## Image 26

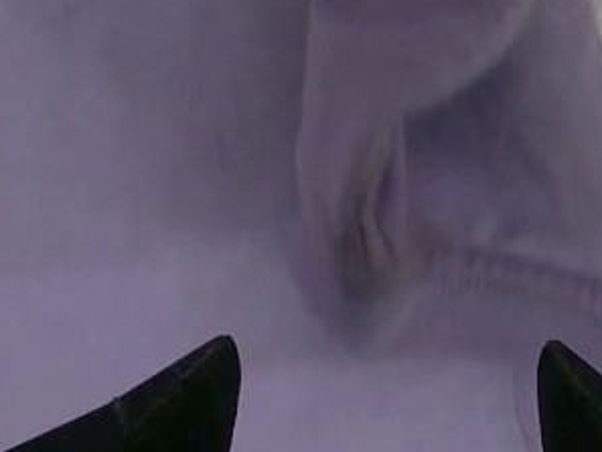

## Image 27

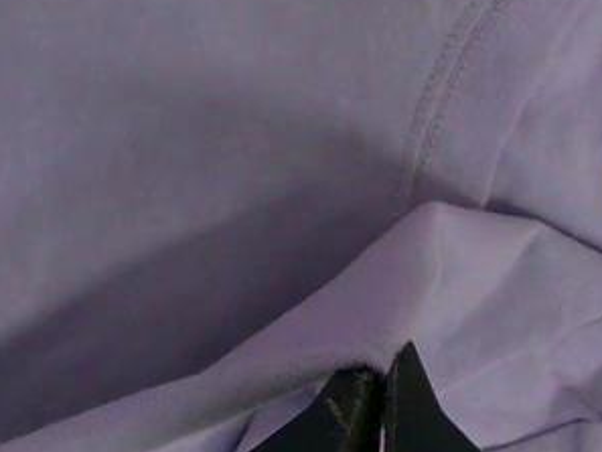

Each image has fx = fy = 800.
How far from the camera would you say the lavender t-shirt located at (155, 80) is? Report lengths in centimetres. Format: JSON {"value_cm": 15.8}
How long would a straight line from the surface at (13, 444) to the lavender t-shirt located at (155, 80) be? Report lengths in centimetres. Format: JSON {"value_cm": 8.3}
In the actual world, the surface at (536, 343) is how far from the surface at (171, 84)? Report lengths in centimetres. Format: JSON {"value_cm": 11.5}
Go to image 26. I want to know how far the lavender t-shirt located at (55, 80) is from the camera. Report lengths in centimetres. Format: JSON {"value_cm": 16.0}
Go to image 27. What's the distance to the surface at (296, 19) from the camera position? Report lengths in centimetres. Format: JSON {"value_cm": 16.0}
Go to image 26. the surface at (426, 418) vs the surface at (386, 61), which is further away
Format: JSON {"value": "surface at (426, 418)"}
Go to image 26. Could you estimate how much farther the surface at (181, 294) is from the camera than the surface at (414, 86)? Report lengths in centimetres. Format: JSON {"value_cm": 2.4}
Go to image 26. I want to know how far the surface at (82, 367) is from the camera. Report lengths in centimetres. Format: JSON {"value_cm": 18.9}
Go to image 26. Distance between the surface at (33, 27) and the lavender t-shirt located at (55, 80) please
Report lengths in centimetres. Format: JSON {"value_cm": 1.0}
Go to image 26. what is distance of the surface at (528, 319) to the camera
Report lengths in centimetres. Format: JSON {"value_cm": 18.6}
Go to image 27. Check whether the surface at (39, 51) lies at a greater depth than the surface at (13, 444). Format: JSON {"value": false}
